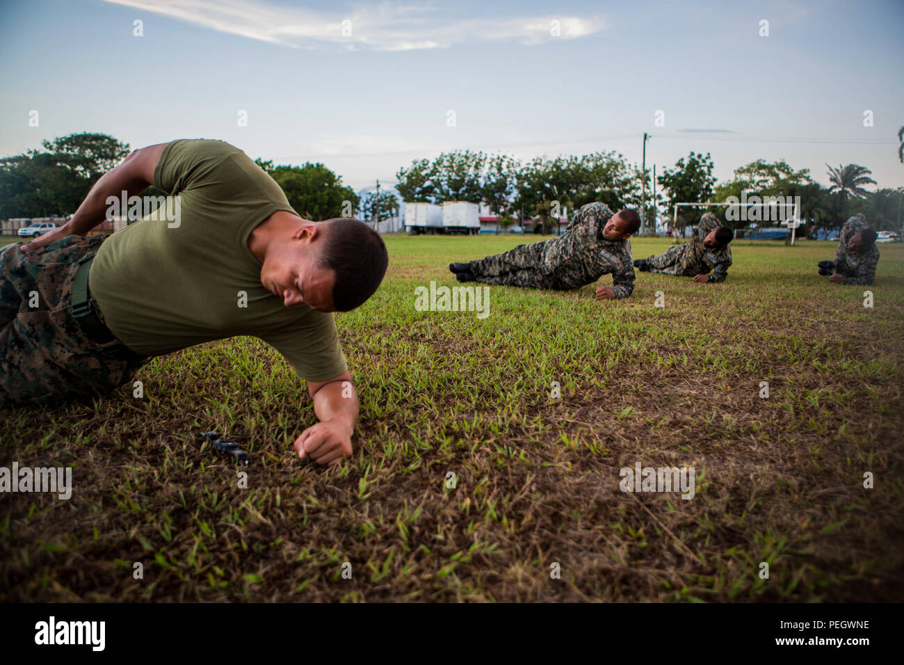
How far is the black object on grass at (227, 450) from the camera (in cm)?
190.1
